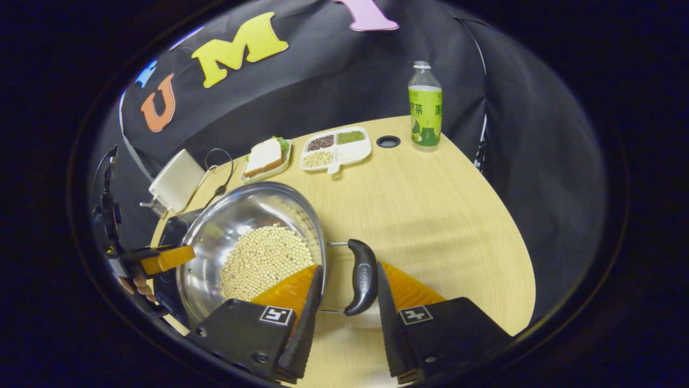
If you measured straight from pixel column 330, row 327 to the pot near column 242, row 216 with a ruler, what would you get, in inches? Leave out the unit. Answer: 9.0
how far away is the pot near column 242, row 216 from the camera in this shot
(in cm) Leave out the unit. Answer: 24.8
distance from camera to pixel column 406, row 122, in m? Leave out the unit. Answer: 0.433
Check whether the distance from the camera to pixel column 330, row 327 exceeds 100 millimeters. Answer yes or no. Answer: Yes
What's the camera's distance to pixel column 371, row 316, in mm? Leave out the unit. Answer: 153
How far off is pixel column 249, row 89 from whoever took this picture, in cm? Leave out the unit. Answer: 42.0
